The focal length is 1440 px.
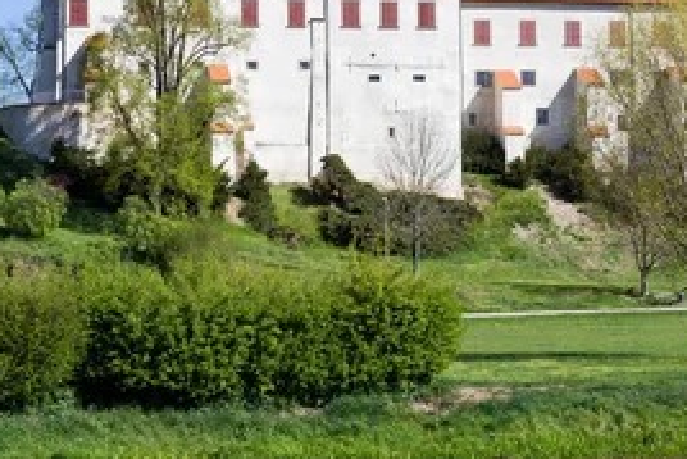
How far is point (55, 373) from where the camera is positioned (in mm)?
19390

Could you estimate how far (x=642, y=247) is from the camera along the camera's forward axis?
38.4m

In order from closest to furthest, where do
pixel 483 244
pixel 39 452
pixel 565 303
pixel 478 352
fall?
pixel 39 452
pixel 478 352
pixel 565 303
pixel 483 244

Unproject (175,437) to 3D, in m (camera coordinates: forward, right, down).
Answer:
(18.94, -2.21, 2.73)

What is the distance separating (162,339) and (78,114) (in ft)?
91.4

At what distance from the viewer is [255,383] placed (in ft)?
65.6

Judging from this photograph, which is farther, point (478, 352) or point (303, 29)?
point (303, 29)

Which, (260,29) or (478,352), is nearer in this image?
(478,352)

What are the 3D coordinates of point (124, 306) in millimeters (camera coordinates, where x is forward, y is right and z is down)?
(19759, -3002, 1054)

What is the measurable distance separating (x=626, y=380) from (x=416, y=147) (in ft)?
90.4

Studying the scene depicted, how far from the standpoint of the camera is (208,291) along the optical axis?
66.0 ft

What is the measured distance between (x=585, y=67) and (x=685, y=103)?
27329 millimetres

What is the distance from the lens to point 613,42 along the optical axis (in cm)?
2943

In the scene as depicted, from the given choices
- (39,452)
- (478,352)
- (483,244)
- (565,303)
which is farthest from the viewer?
(483,244)

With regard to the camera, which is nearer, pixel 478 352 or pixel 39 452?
pixel 39 452

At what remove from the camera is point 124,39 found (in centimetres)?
4398

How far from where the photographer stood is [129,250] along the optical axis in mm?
37726

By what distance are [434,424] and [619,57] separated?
11.8 m

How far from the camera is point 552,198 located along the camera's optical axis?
49.3 meters

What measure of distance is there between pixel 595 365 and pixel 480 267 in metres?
19.6

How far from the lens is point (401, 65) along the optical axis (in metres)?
49.7

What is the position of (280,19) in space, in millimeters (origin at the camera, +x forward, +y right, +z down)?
(49426, -2155, -7228)

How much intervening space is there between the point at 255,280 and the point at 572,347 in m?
8.38
